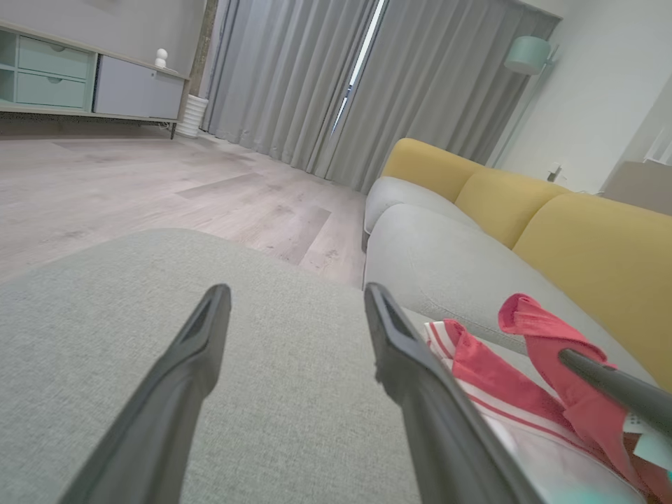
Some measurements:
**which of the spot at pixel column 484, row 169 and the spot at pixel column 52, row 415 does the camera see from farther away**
The spot at pixel column 484, row 169

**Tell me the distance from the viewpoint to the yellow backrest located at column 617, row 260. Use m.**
1.06 m

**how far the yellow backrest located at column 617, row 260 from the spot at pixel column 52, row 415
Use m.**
1.31 m

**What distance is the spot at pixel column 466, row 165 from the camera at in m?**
2.75 m

